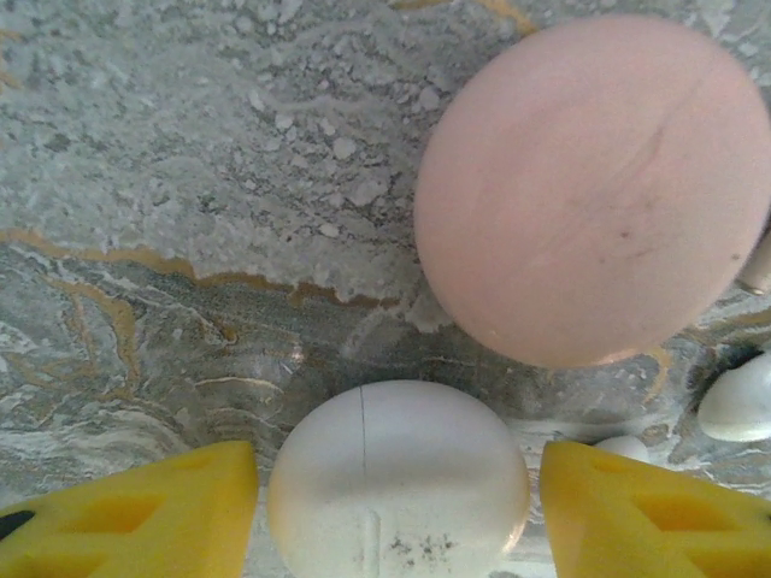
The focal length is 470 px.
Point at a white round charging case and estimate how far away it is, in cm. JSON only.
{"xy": [398, 453], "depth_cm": 7.4}
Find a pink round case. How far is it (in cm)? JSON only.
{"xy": [598, 188], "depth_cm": 5.7}
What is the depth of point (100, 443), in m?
0.093
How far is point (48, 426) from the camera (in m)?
0.090
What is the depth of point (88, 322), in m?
0.081
